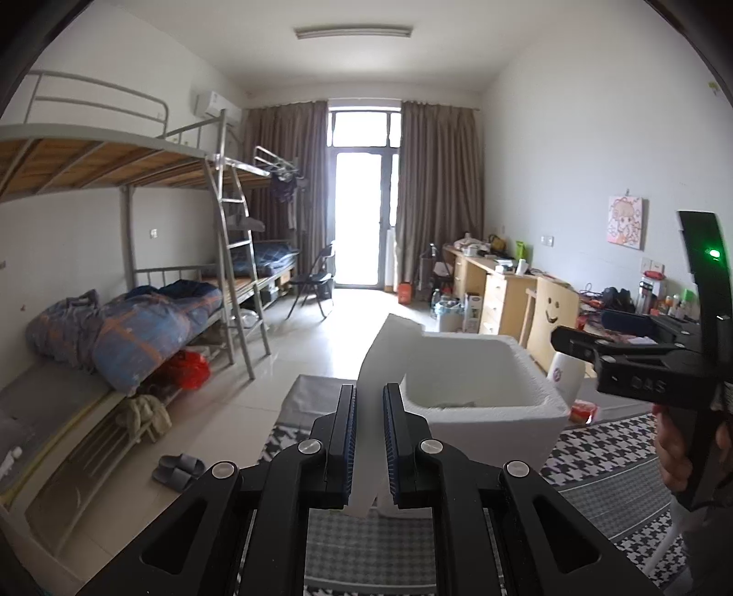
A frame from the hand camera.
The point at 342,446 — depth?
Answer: 0.079m
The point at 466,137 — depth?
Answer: 3.121m
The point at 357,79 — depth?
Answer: 2.814m
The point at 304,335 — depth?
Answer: 2.529m
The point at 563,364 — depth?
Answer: 0.358m
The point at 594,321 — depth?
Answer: 0.932m
